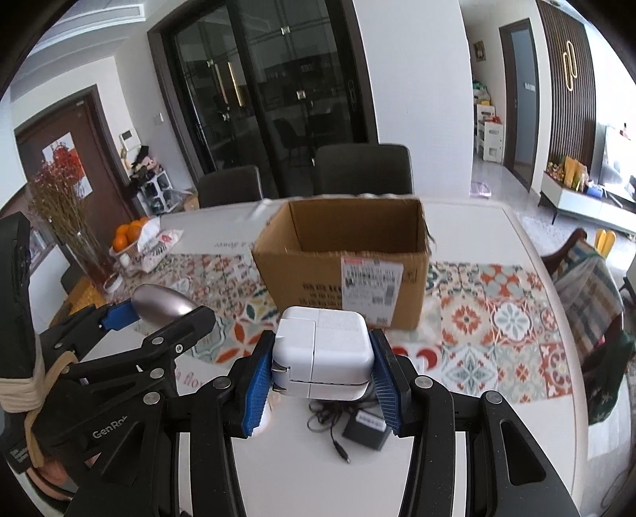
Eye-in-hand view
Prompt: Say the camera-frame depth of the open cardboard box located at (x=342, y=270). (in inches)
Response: 11.9 in or so.

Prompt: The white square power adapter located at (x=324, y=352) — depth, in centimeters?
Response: 9.5 cm or so.

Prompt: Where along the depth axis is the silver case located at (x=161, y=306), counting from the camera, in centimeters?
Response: Close to 13.8 cm.

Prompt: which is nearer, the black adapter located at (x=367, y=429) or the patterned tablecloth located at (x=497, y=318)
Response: That's the black adapter.

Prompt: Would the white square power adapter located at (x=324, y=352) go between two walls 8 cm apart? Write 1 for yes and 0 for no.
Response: 1

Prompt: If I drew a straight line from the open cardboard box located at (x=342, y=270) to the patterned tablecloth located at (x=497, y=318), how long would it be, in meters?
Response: The distance is about 0.288 m.

